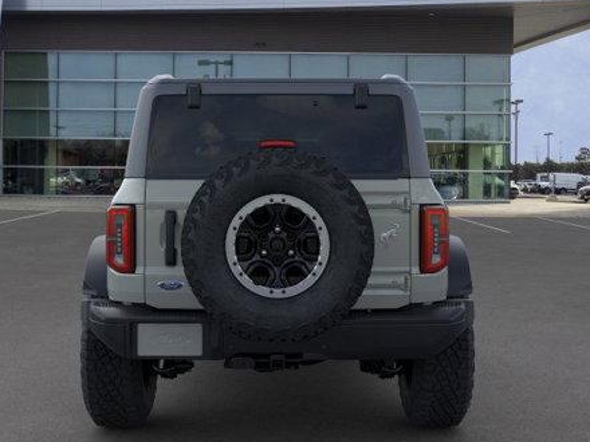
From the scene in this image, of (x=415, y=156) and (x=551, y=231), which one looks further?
(x=551, y=231)

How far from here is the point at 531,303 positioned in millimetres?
8337

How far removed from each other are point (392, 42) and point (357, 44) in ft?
4.55

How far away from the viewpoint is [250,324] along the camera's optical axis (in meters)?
3.43

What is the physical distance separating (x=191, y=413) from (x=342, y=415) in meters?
0.90

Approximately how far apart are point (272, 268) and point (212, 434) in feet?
4.05

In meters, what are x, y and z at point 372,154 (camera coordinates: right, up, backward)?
(0.40, 0.35, -3.96)

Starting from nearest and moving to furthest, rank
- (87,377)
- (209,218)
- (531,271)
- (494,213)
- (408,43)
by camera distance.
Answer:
(209,218) < (87,377) < (531,271) < (494,213) < (408,43)

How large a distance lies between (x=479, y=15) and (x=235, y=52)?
383 inches

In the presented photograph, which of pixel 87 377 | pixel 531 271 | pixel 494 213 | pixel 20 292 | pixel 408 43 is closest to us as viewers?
pixel 87 377

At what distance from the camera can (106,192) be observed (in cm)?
3017

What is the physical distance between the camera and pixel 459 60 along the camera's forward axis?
3006cm

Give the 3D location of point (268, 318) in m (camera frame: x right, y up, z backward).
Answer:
(-0.12, -0.43, -3.42)

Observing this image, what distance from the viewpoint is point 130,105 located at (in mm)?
29970

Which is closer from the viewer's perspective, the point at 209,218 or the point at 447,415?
the point at 209,218

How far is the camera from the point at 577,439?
13.6ft

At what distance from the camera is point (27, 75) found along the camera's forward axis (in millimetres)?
30183

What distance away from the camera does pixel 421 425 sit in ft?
14.0

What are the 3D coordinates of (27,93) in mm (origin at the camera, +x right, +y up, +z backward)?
(-10837, 5182, -30250)

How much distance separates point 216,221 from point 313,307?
58 centimetres

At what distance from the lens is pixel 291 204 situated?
3439 millimetres

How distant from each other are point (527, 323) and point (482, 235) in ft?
32.5

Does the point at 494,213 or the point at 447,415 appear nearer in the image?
the point at 447,415
